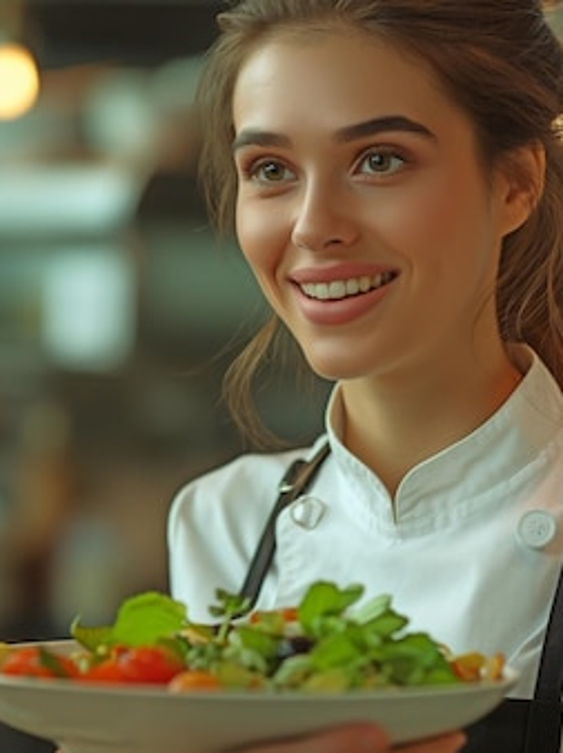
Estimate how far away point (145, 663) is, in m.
1.305
